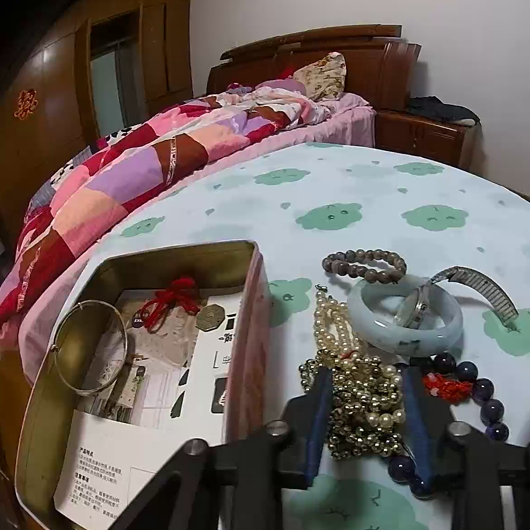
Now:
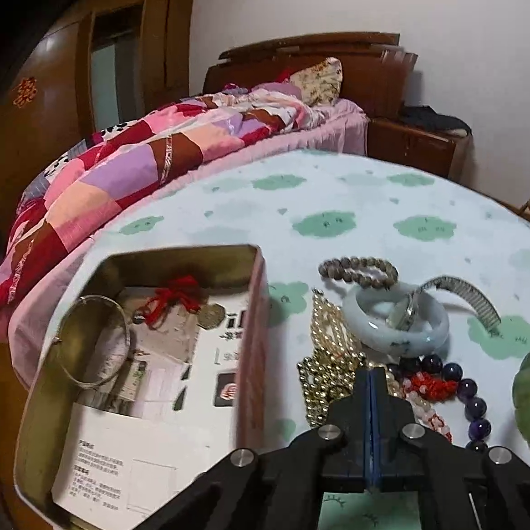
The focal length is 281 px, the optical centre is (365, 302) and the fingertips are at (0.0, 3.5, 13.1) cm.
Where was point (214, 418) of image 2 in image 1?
[211, 425]
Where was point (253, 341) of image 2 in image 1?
[249, 342]
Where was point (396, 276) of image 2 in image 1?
[405, 269]
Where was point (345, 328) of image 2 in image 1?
[350, 327]
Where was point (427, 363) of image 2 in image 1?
[440, 363]
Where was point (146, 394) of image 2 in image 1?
[144, 400]
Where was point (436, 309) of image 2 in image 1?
[449, 303]
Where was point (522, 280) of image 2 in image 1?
out of view
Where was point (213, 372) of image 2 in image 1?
[212, 377]
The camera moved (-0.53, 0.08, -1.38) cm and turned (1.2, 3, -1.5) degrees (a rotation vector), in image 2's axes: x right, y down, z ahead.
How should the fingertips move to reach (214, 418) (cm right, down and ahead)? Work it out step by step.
Same point in image 1: (211, 425)
Lens distortion: too large to triangulate
Depth by eye: about 13.2 cm
Right of the camera: about -8.5 cm
Down from the camera: about 6.5 cm
Offset = (right, down, depth) - fingertips = (-8.5, 6.5, 13.2) - (0.0, 3.5, 13.1) = (-8.5, 3.0, 0.1) cm
Between the fingers? no
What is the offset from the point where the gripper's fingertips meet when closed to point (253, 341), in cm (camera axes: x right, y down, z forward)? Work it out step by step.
Same point in image 1: (249, 342)
Lens distortion: small
Corrected for the turn = (249, 342) rotated by (-1.2, -3, 1.5) degrees = (230, 346)
Disparity in x = 230 - 253 = -23 px
Pixels from centre = 230 - 365 = -135 px
Depth = (focal length * move right - pixels from centre * move ahead) / disparity = (281 * (-0.53) - (-135) * (-1.38)) / (-23) = (-148.93 - 186.3) / (-23) = -335.23 / (-23) = 14.6 cm
Right of the camera: about -6.2 cm
Down from the camera: about 2.2 cm
Offset = (right, down, depth) - fingertips = (-6.2, 2.2, 14.6) - (0.0, 3.5, 13.1) = (-6.2, -1.3, 1.5) cm
Between the fingers? no
